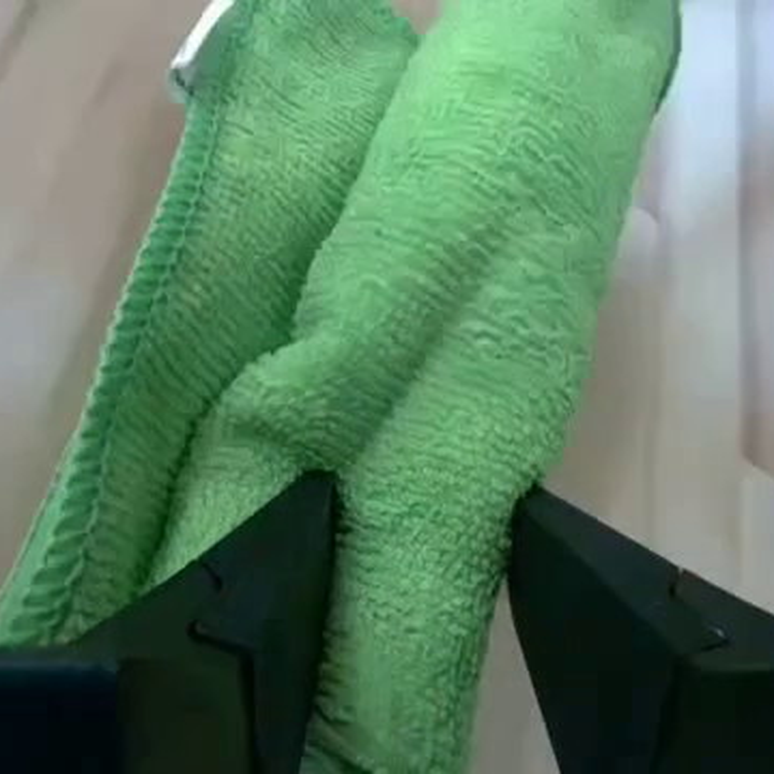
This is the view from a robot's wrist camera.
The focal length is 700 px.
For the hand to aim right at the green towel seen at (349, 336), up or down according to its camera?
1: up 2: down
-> 1
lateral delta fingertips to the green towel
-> 1.2cm to the left
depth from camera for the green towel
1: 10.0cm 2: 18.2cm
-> 1
